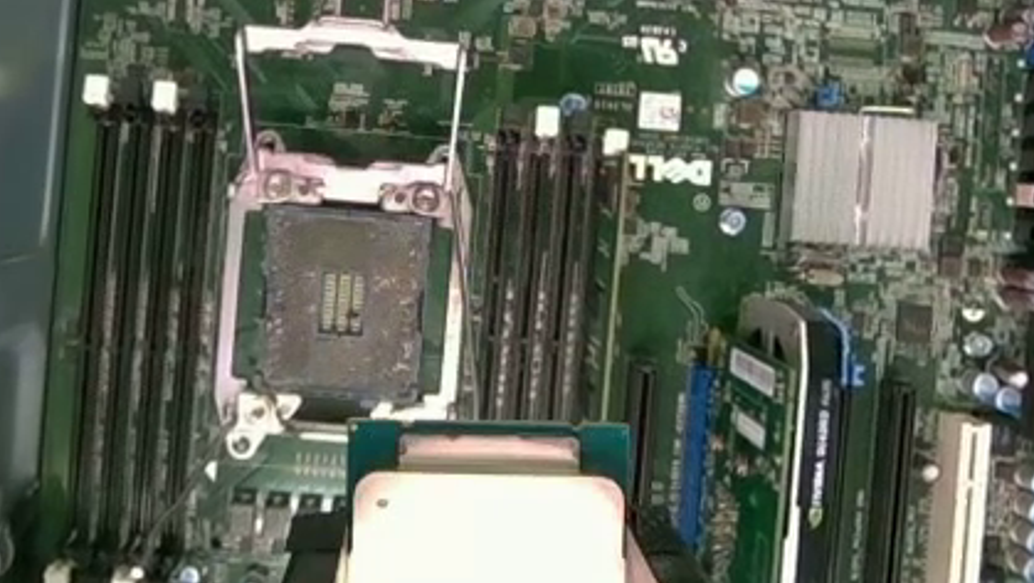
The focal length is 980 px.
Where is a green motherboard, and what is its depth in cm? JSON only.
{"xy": [430, 142], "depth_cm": 30.9}
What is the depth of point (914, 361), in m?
0.310
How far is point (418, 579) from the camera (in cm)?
14.7
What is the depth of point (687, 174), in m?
0.310
